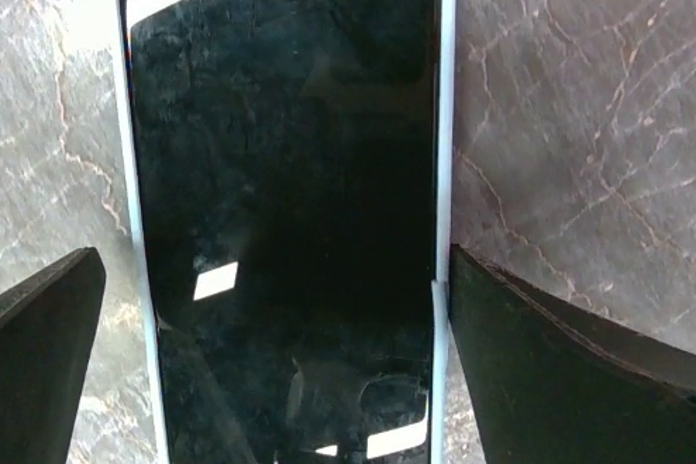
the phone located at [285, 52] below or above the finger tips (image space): above
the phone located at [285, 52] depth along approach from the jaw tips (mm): 31
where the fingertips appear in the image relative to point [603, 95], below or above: below
